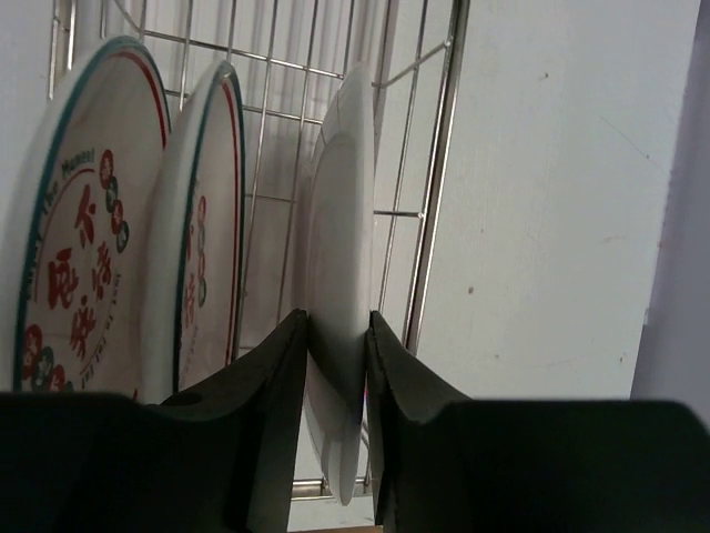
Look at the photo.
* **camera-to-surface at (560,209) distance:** 41.8 centimetres
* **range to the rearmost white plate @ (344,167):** 13.5 centimetres
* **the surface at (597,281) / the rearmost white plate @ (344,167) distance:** 39.9 centimetres
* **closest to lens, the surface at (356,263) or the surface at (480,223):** The surface at (356,263)
